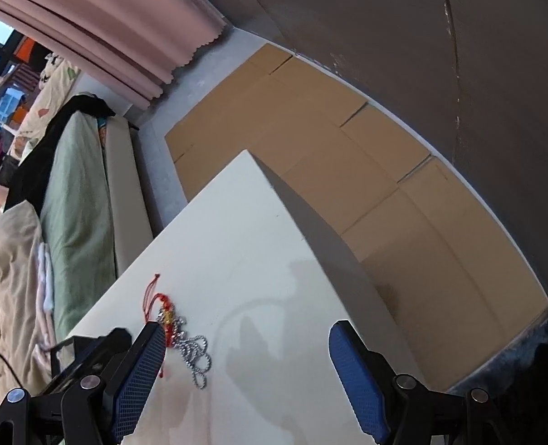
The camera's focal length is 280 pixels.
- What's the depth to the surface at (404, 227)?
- Around 0.578 m
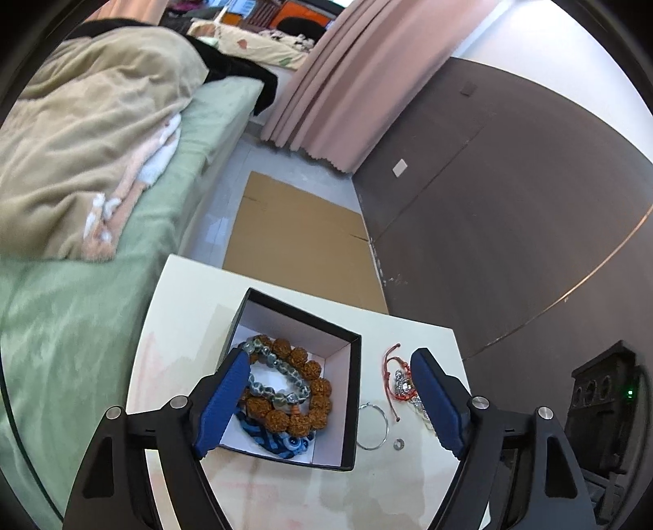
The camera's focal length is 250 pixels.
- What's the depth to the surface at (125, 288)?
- Around 0.177 m
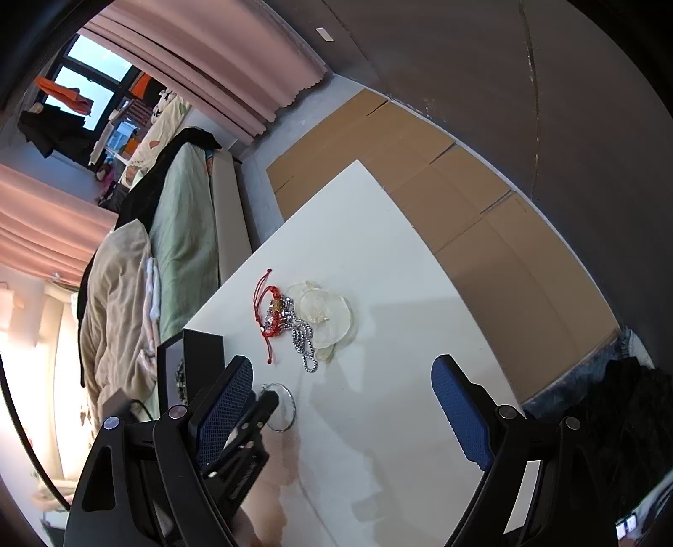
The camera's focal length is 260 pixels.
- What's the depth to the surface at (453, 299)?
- Around 0.167 m
